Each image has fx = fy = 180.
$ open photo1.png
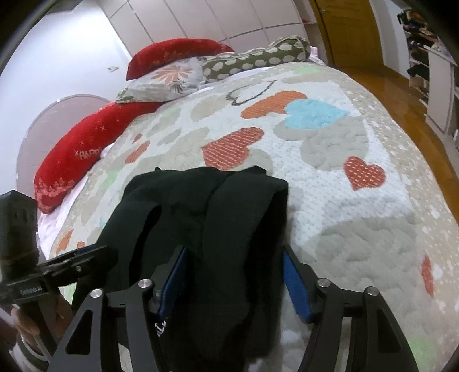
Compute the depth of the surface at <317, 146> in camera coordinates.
6.7 inches
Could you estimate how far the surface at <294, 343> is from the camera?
3.2 inches
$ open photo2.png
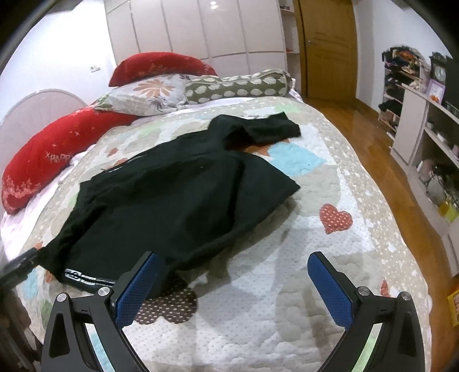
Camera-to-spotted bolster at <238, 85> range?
21.5 inches
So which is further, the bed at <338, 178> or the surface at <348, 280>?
the bed at <338, 178>
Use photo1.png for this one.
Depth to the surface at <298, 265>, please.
3.5 inches
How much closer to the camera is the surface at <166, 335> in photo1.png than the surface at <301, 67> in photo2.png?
70.3 inches
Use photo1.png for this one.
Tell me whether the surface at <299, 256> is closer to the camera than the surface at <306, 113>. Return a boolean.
true
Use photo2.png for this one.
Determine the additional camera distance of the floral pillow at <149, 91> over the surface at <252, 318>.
17.9 inches
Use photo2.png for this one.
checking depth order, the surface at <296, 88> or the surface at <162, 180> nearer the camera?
the surface at <162, 180>
